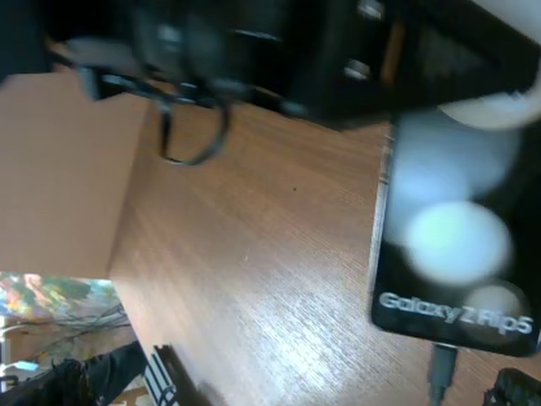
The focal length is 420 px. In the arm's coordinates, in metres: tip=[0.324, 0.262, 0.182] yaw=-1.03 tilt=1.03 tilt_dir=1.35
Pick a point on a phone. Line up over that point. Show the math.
Phone: pixel (476, 195)
Spot straight below the gripper: (528, 356)
Error right in the image: about -0.003 m
Error up in the image: about 0.065 m
Image right, in the arm's axes = (cos(yaw), sin(yaw)) = (cos(-1.03), sin(-1.03)) = (0.515, -0.857)
Image up, in the arm's axes = (-sin(yaw), cos(yaw)) = (0.857, 0.515)
Move = error right * image right + error up * image up = -0.003 * (0.515, -0.857) + 0.065 * (0.857, 0.515) = (0.054, 0.036) m
Goal = tip + move = (0.324, 0.262) + (0.054, 0.036) = (0.378, 0.298) m
Distance to move = sqrt(0.054^2 + 0.036^2) = 0.065 m
Lined up already (within 0.02 m)? 0.065 >= 0.02, so no
